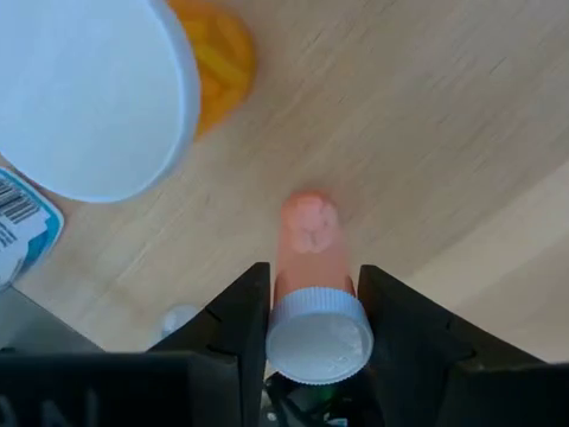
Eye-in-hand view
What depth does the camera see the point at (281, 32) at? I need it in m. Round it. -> That's 0.12 m.
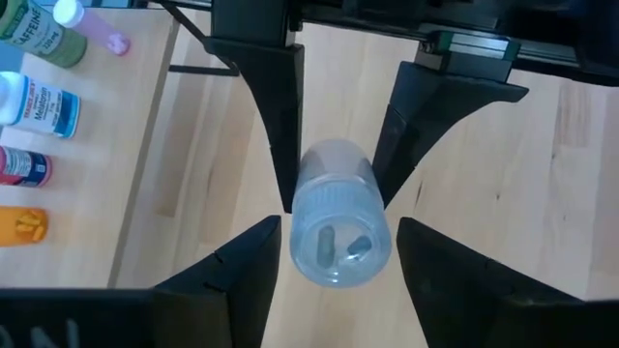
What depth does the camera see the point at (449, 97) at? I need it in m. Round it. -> That's 0.11 m.
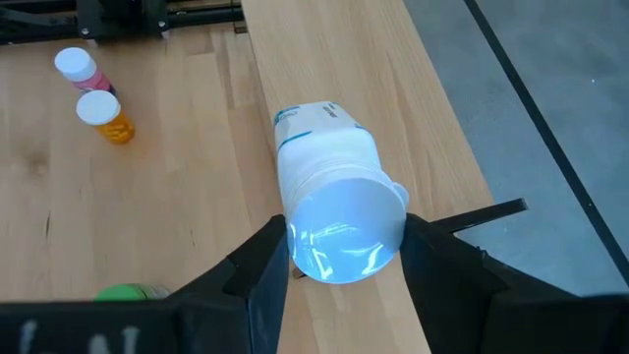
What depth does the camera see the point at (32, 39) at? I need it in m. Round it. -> That's 0.46 m.
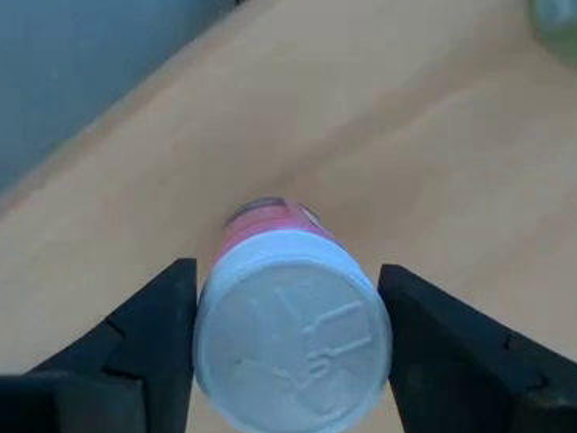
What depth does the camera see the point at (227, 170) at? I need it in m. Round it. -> That's 0.18 m.
